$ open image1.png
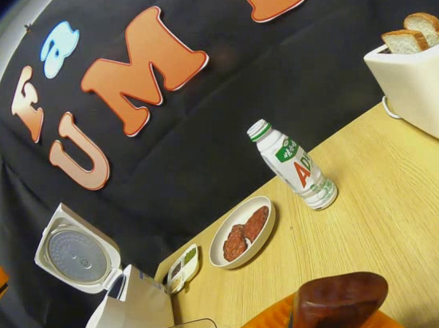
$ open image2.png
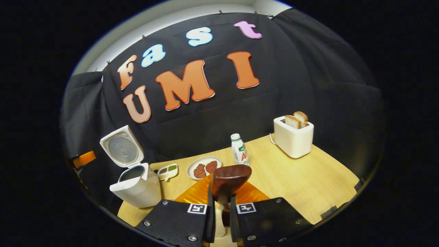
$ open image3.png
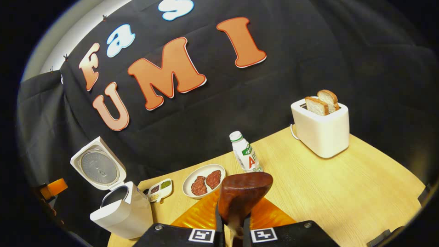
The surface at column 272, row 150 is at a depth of 0.57 meters.
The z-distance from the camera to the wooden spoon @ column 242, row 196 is 0.08 meters.
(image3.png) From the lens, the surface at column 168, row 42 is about 0.59 meters away.
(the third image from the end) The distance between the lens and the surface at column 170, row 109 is 0.72 meters.
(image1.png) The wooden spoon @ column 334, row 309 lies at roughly 0.06 meters from the camera.
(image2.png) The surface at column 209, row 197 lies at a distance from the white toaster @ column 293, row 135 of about 0.43 meters.
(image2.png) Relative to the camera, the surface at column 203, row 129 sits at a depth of 0.77 meters.
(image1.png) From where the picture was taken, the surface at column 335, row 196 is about 0.40 meters away.
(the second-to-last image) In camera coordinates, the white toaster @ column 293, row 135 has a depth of 0.38 meters.
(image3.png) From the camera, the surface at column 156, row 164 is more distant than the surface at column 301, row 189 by 0.58 meters.
